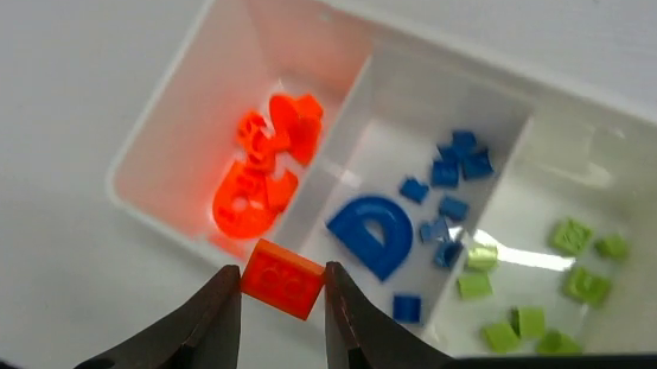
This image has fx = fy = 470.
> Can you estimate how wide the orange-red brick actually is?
roughly 0.9 inches
